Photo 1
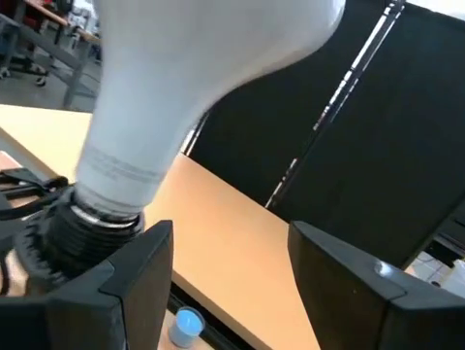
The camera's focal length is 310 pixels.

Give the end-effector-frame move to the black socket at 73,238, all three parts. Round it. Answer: 6 centimeters to the left, then 0 centimeters down, then 0 centimeters back
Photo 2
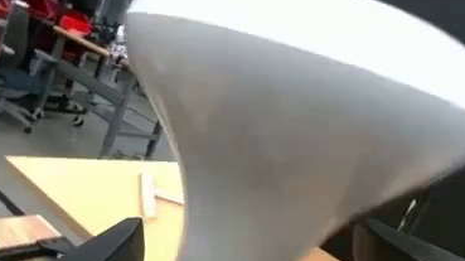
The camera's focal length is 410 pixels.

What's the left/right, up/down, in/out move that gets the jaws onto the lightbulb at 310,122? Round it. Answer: 1 centimeter to the right, then 4 centimeters up, then 3 centimeters back
